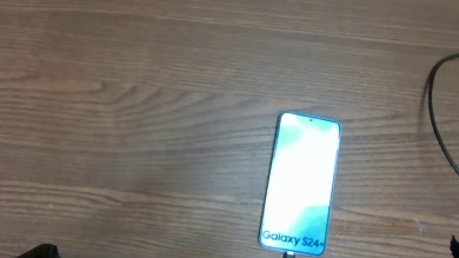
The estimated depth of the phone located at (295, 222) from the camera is 434 millimeters.
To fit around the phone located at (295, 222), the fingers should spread 74 millimeters.
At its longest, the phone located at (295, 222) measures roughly 156 millimeters.
